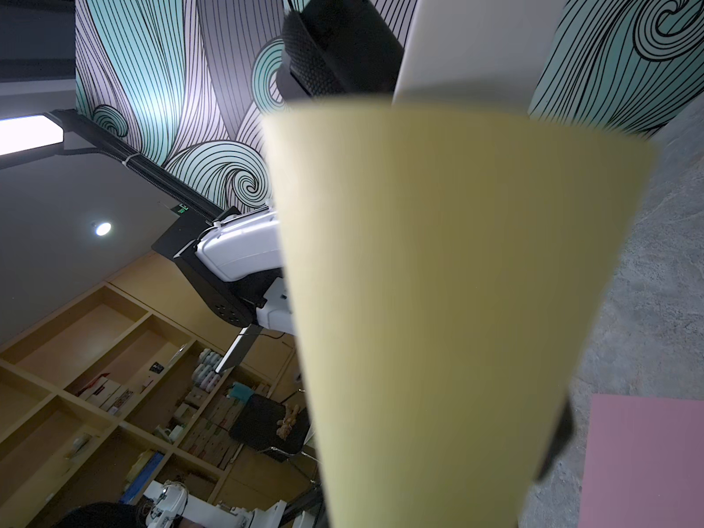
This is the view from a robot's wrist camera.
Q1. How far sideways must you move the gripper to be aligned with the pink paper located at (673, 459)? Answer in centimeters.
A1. right 22.1

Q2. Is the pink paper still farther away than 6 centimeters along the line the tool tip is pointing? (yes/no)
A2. Yes

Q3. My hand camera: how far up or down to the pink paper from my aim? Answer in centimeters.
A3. down 14.5

